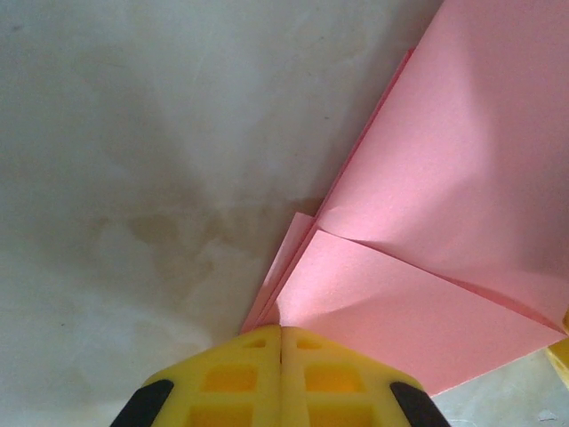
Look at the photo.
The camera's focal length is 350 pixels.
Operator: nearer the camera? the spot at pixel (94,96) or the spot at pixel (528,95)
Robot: the spot at pixel (94,96)
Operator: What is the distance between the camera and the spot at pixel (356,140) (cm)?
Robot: approx. 8.3 cm
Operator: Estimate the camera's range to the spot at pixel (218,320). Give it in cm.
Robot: approx. 8.7 cm
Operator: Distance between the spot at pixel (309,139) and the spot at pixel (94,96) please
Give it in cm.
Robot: approx. 4.4 cm
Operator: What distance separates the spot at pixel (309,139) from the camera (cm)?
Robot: approx. 7.9 cm
